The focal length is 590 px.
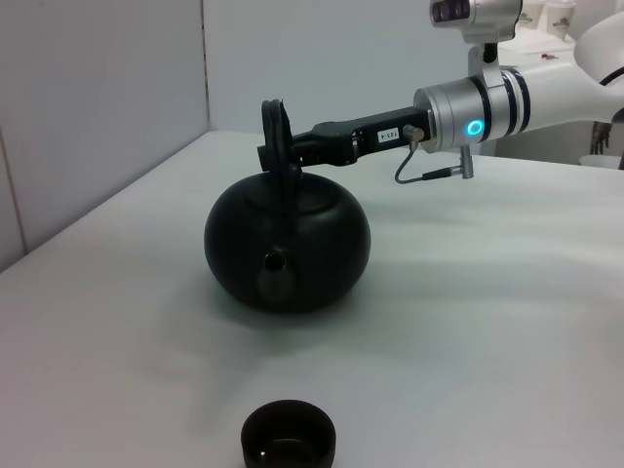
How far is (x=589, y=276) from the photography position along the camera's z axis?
1.728 ft

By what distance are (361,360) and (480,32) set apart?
264 mm

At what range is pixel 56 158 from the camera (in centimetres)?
57.8

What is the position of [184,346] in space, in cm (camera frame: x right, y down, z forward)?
(-8.8, 8.0, 43.3)

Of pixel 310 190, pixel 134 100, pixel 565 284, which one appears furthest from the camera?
pixel 134 100

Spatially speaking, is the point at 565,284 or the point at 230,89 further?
the point at 230,89

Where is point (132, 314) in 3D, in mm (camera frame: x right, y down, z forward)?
(-136, 61, 469)

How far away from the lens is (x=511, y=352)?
0.432 meters

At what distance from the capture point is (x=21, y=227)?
54.7 centimetres

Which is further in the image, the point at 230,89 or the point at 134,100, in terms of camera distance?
the point at 230,89

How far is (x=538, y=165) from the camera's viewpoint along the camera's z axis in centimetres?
76.9

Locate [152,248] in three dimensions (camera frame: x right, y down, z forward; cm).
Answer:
(-14.5, 1.1, 56.6)

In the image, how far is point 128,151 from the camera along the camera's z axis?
0.696 meters

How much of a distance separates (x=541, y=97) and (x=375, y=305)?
20.8cm

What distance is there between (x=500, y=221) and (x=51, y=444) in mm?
465

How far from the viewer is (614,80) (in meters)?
0.469

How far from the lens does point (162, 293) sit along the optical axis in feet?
1.624

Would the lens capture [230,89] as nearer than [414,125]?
No

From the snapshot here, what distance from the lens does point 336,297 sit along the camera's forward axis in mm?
447

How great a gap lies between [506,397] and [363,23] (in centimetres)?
54.7

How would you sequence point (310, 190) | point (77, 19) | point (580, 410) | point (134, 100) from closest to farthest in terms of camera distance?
point (580, 410), point (310, 190), point (77, 19), point (134, 100)

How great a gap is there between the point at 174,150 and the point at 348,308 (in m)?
0.423

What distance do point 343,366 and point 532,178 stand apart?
43.3 cm
